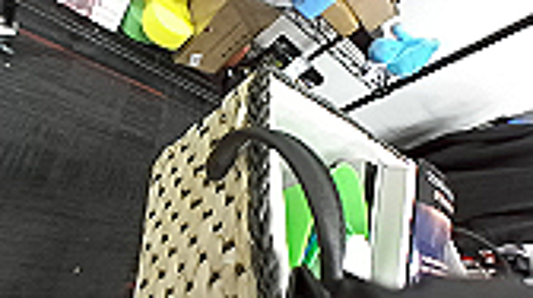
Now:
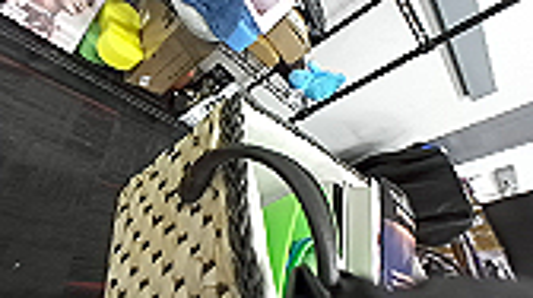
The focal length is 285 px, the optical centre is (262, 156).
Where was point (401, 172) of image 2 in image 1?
[486, 154]
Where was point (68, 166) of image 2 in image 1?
[119, 159]
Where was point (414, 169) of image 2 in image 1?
[502, 151]
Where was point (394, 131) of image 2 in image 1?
[474, 105]
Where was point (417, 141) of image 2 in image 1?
[500, 115]
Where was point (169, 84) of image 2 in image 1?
[222, 62]
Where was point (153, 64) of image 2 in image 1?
[206, 40]
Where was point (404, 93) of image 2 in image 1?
[498, 58]
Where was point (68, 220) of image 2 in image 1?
[123, 218]
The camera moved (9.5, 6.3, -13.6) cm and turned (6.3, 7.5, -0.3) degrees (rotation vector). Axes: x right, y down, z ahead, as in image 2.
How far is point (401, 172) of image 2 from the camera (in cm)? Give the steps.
Match in image 1: (486, 154)
Lens distortion: small
With the camera's turn undone = (486, 154) rotated by (-6.3, -7.5, 0.3) degrees = (432, 185)
Disparity in x = 432 - 401 = 31 px
Pixels from centre = 432 - 262 = 170 px
Depth = (focal length * move right - pixels from centre * move ahead) / disparity = (285 * 9.5 - 170 * (-13.6)) / 31 = (2707.5 - (-2312)) / 31 = 5019.5 / 31 = 161.9 cm
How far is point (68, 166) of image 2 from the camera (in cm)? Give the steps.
Match in image 1: (119, 159)
Lens distortion: small
With the camera's turn undone = (119, 159) rotated by (-6.3, -7.5, 0.3) degrees = (67, 191)
Disparity in y = 191 - 166 = 25 px
Pixels from centre = 191 - 156 = 35 px
Depth = (focal length * move down - pixels from centre * move ahead) / disparity = (285 * 6.3 - 35 * (-13.6)) / 25 = (1795.5 - (-476)) / 25 = 2271.5 / 25 = 90.9 cm
